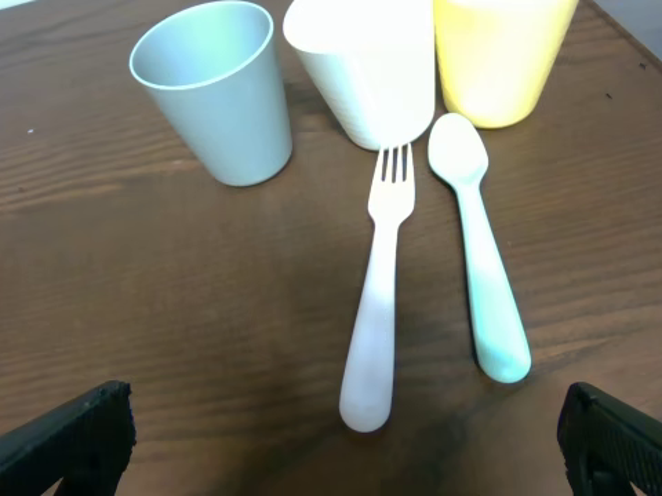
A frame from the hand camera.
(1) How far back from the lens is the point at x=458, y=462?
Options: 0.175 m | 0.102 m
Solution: 0.175 m
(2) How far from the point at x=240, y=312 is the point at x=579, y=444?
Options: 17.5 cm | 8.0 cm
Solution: 17.5 cm
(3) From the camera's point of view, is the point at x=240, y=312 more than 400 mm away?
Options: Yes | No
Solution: No
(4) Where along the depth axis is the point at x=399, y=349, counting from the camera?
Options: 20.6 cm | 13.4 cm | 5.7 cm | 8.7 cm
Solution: 20.6 cm
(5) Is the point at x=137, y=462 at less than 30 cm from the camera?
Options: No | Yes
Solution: Yes
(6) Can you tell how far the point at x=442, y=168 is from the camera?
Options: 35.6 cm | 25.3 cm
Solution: 25.3 cm
